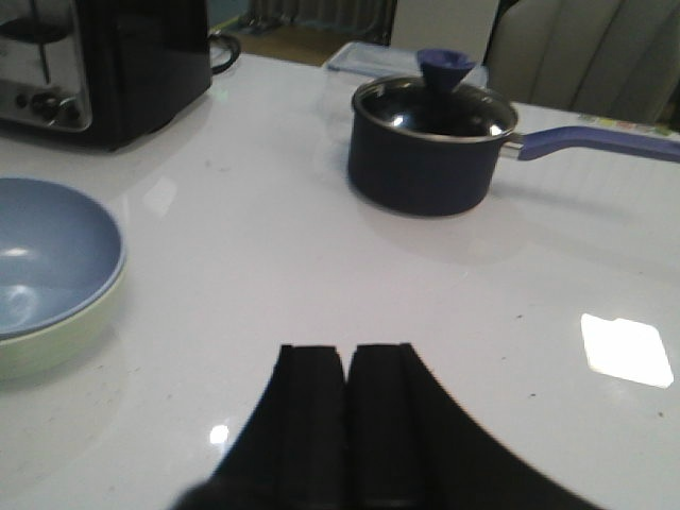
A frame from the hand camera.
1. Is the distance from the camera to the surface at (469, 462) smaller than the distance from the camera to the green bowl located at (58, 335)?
yes
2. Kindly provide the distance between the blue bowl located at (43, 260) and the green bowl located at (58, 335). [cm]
10.2 cm
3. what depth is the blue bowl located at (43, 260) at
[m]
0.379 m
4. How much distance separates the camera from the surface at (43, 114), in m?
0.547 m
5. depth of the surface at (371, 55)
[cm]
71.4 cm
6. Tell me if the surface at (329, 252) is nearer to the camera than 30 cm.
no
